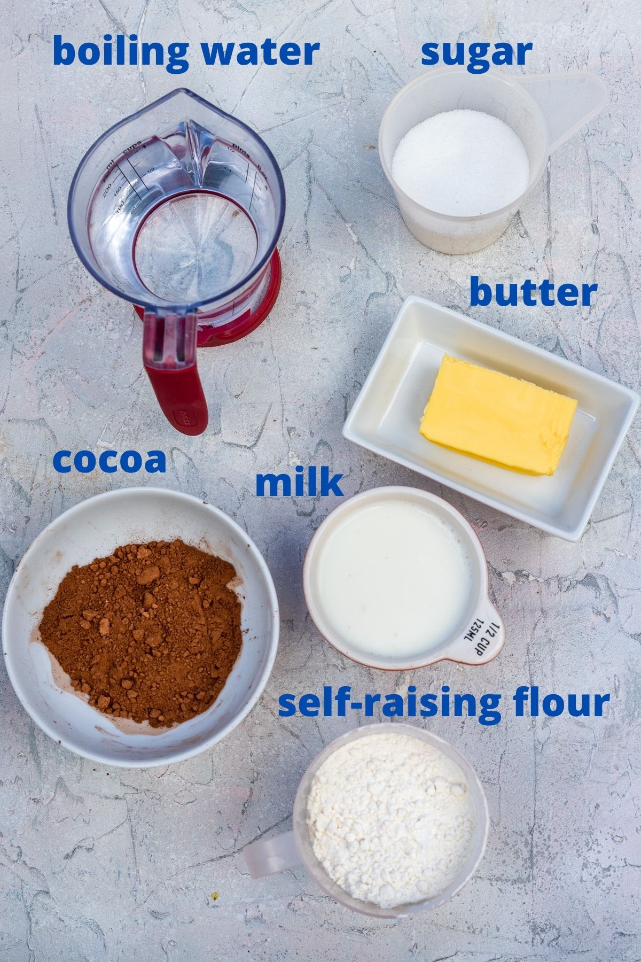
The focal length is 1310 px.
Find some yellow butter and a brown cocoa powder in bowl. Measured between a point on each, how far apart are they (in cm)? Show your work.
Yellow butter: pixel (497, 418), depth ≈ 58.6 cm
Brown cocoa powder in bowl: pixel (147, 630), depth ≈ 58.5 cm
Difference in the image plane ≈ 18.3 cm
Depth difference = 58.6 - 58.5 = 0.1 cm
Total distance = sqrt(difference in the image plane^2 + depth difference^2) = sqrt(18.3^2 + 0.1^2) = 18.3 cm
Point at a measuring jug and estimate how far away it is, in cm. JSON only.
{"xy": [182, 235], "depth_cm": 60.6}
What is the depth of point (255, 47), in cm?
64.1
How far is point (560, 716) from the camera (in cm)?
60.4
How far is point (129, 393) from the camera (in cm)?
62.5
